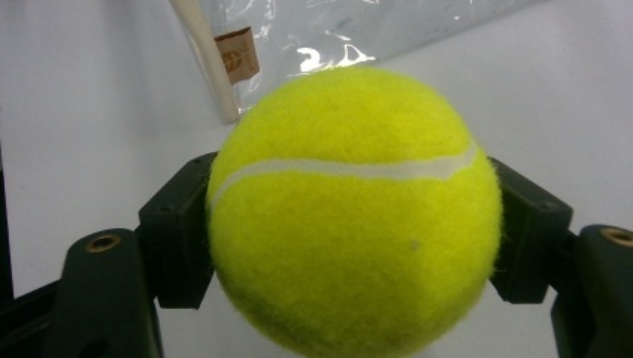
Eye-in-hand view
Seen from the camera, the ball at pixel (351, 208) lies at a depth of 59 millimeters.
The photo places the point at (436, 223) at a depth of 60 millimeters.
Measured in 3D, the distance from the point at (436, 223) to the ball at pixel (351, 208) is 16 millimeters.
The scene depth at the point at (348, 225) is 58 millimeters.
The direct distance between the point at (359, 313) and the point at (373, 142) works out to 32 millimeters.
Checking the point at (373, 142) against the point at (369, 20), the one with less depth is the point at (373, 142).
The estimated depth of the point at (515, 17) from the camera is 200 millimeters.
